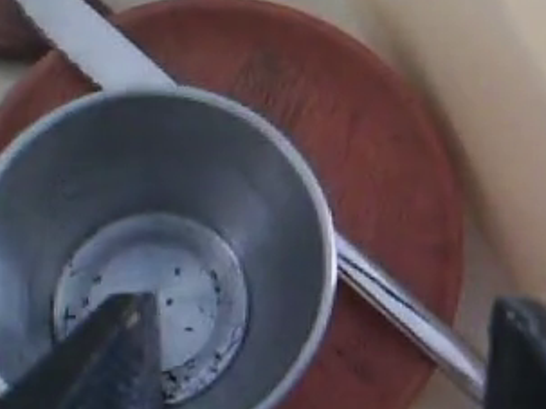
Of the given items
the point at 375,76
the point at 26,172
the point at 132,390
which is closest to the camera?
the point at 132,390

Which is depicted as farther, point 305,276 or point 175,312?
point 175,312

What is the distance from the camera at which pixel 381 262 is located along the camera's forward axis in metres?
0.26

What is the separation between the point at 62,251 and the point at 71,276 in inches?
0.41

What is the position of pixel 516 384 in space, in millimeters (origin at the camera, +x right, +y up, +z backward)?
(29, -21, -106)

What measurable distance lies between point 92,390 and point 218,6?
0.20m

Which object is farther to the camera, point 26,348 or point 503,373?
point 26,348

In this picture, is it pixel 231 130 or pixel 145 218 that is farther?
pixel 145 218

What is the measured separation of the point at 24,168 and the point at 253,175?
54 millimetres

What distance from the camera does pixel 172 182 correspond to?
24.1 centimetres

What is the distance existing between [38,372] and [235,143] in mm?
124

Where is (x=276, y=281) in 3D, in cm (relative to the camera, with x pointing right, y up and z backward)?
(0.1, -2.0, -23.0)

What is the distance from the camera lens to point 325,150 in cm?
27.2

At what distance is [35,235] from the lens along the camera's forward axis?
22.7cm

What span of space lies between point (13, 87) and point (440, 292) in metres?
0.14

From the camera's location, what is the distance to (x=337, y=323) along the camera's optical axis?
25.7cm

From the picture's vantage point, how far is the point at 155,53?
26.9 centimetres

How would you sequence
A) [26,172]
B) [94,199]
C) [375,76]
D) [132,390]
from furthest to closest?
[375,76]
[94,199]
[26,172]
[132,390]

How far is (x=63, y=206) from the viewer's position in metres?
0.23

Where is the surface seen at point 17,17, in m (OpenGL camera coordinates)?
(-0.079, 0.058, -0.276)

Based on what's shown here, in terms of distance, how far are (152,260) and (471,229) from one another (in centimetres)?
10.3

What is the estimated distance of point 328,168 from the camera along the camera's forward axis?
270 millimetres

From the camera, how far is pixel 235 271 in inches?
10.00
